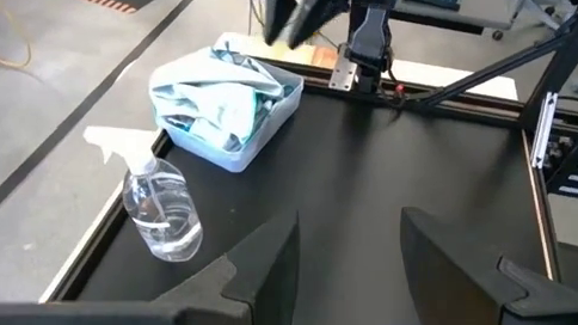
Where along the depth axis is the blue towels located at (x=217, y=104), counting from the camera?
A: 74 cm
B: 34 cm
A
distance from the blue towels located at (x=217, y=104) to point (x=16, y=126)?
A: 40 cm
B: 182 cm
C: 86 cm
B
Which object, point (x=192, y=104) or point (x=128, y=118), has more distance to the camera?
A: point (x=192, y=104)
B: point (x=128, y=118)
B
How distant is point (x=192, y=104) from point (x=128, y=118)?
A: 303 cm
B: 620 cm
C: 148 cm
D: 1270 cm
C
Who's closer to the camera, point (x=152, y=34) or point (x=34, y=200)?
A: point (x=34, y=200)
B: point (x=152, y=34)
A
